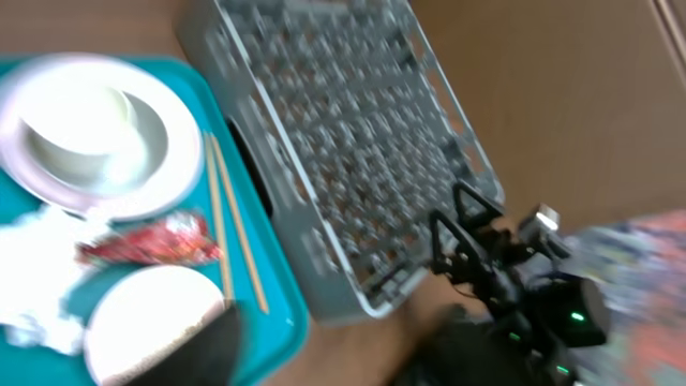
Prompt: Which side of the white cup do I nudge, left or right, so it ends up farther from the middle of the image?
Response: right

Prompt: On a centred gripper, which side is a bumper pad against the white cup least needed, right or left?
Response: right

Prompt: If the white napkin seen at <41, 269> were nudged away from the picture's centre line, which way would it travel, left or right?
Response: left

